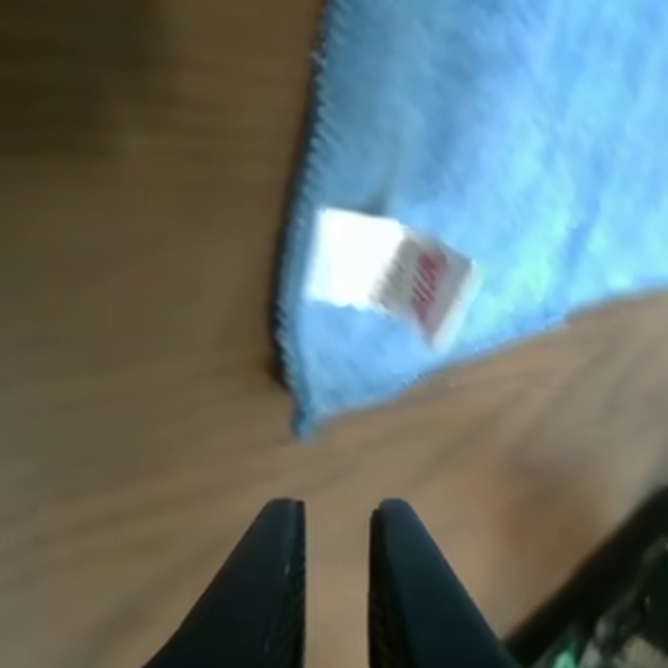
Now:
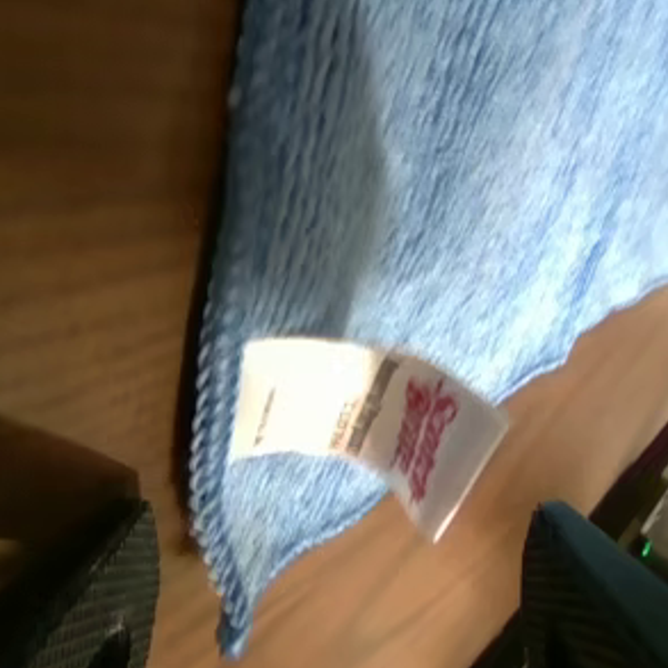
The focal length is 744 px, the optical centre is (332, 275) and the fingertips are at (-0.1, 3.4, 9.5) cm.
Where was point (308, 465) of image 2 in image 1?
[352, 328]
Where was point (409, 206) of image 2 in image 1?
[422, 145]
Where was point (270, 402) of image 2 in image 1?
[329, 254]
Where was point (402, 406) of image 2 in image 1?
[416, 267]
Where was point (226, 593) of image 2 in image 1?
[299, 398]
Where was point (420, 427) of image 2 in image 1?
[426, 278]
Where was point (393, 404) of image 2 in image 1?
[410, 267]
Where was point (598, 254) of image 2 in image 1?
[585, 233]
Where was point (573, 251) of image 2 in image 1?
[561, 224]
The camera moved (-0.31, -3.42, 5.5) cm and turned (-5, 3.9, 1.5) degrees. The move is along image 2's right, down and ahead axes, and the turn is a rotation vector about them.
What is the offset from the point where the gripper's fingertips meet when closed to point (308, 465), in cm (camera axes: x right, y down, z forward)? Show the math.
In image 1: (352, 328)
Lens distortion: small
Corrected for the turn = (352, 328) rotated by (5, -3.9, -1.5) degrees = (302, 263)
Disparity in y = 263 - 465 = -202 px
Pixels from centre = 263 - 275 = -12 px
Depth = (focal length · move down - pixels from centre · move ahead) / disparity = (744 · (-3.42) - (-12) · 5.5) / (-202) = (-2544.48 - (-66)) / (-202) = -2478.48 / (-202) = 12.3 cm
Right of the camera = (x - centre x) · depth / focal length = (308 - 332) · 12.3 / 744 = -0.4 cm
Down from the camera = (y - centre y) · depth / focal length = (465 - 275) · 12.3 / 744 = 3.1 cm
From the fingertips = (right, down, depth) - fingertips = (-0.4, 3.1, 12.3) - (-0.1, 3.4, 9.5) = (-0.3, -0.3, 2.8) cm
If I closed now, would that point be between the fingertips? no
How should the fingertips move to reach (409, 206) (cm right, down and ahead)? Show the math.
In image 1: (422, 145)
Lens distortion: small
Corrected for the turn = (422, 145) rotated by (5, -3.9, -1.5) degrees = (368, 76)
Disparity in y = 76 - 206 = -130 px
Pixels from centre = 76 - 275 = -199 px
Depth = (focal length · move down - pixels from centre · move ahead) / disparity = (744 · (-3.42) - (-199) · 5.5) / (-130) = (-2544.48 - (-1094.5)) / (-130) = -1449.98 / (-130) = 11.2 cm
Right of the camera = (x - centre x) · depth / focal length = (409 - 332) · 11.2 / 744 = 1.2 cm
Down from the camera = (y - centre y) · depth / focal length = (206 - 275) · 11.2 / 744 = -1.0 cm
From the fingertips = (right, down, depth) - fingertips = (1.2, -1.0, 11.2) - (-0.1, 3.4, 9.5) = (1.3, -4.4, 1.7) cm
If I closed now, would that point be between the fingertips? no
